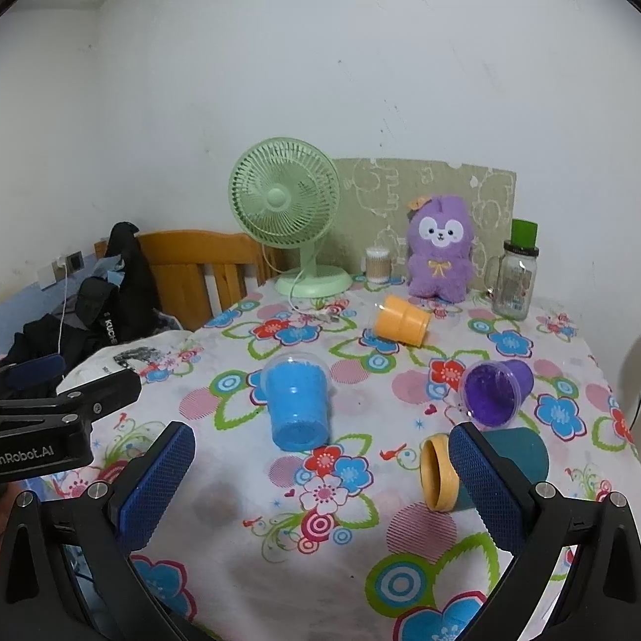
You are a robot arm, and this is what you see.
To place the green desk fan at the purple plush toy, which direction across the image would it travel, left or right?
right
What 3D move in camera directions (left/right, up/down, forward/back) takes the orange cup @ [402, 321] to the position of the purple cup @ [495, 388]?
right: 10.2 centimeters, down: 8.5 centimeters and back: 9.0 centimeters
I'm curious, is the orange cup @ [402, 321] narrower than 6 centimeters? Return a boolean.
false
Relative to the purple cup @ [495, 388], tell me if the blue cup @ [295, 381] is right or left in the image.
left
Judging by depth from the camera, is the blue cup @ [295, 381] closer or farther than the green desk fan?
closer
